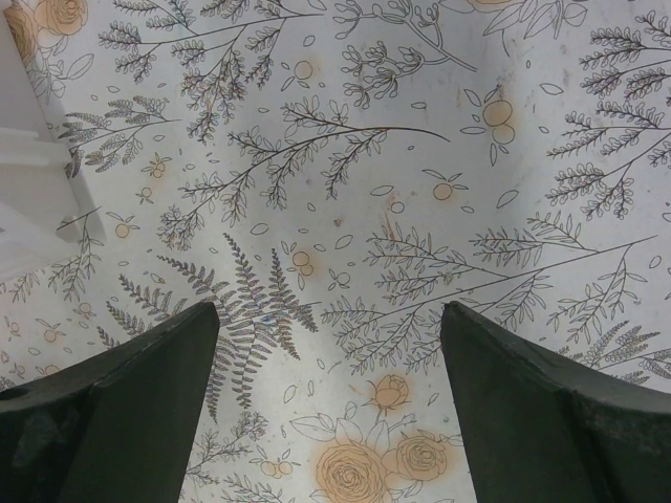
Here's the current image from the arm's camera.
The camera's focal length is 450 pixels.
From the surface at (247, 253) to the surface at (197, 210) it is four centimetres.
Seen from the camera, the surface at (128, 271) lies at a depth of twenty-six centimetres.
In this image, the depth of the surface at (247, 253) is roughly twenty-four centimetres.
The surface at (274, 108) has a depth from the camera of twenty-three centimetres.
The surface at (362, 460) sits twenty-five centimetres from the camera.
Straight-line distance, the surface at (274, 108) to the surface at (362, 460): nineteen centimetres.
The image puts the surface at (79, 443) at a depth of seven centimetres.
The camera depth at the surface at (197, 210) is twenty-five centimetres.
